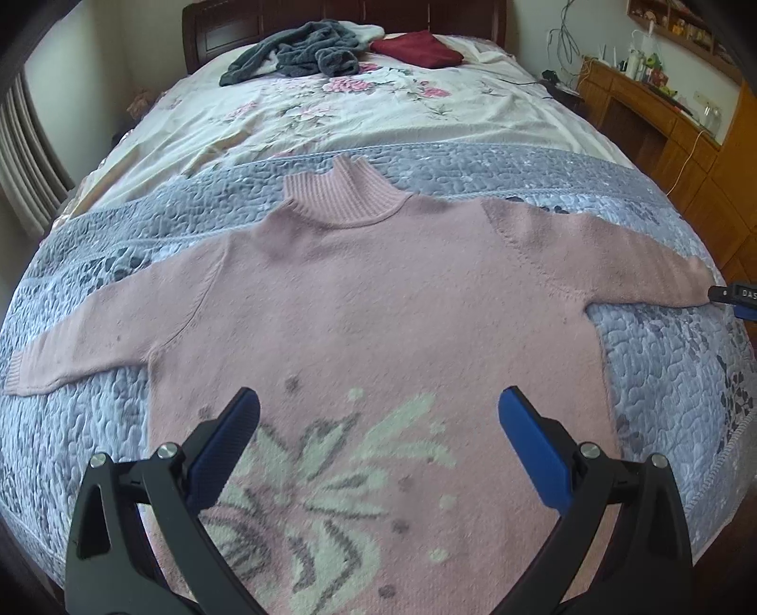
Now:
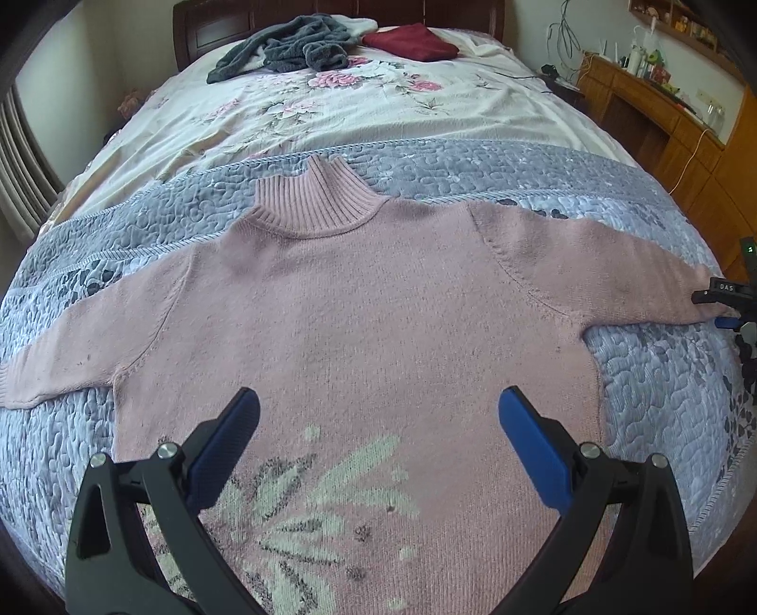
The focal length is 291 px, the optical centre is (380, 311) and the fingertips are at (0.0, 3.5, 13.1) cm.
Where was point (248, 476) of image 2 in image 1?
[294, 437]
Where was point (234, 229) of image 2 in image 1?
[270, 219]
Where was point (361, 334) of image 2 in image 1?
[395, 309]
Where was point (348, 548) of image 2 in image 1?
[393, 500]
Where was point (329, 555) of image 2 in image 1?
[374, 509]
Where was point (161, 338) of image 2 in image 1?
[199, 316]
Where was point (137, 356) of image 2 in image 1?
[175, 334]
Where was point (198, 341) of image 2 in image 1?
[238, 319]
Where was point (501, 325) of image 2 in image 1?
[516, 300]
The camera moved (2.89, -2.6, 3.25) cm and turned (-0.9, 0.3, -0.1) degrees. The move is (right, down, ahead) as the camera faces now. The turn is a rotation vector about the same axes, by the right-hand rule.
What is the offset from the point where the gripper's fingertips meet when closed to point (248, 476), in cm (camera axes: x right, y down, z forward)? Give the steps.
In image 1: (294, 437)
Lens distortion: too large to triangulate
Depth ≈ 17.2 cm
Right of the camera ≈ -9.7 cm
Down from the camera ≈ 12.1 cm
From the fingertips = (right, down, depth) − fingertips = (-9.7, 12.1, 17.2) − (0.0, 3.5, 13.1) = (-9.7, 8.6, 4.1) cm
Is that point where the fingertips would close? no
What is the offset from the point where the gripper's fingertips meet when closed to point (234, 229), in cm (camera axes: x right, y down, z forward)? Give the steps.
In image 1: (270, 219)
Lens distortion: too large to triangulate
Depth ≈ 28.0 cm
Right of the camera ≈ -15.9 cm
Down from the camera ≈ -8.9 cm
From the fingertips = (right, down, depth) − fingertips = (-15.9, -8.9, 28.0) − (0.0, 3.5, 13.1) = (-15.9, -12.4, 14.9) cm
Is that point where the fingertips would close? no
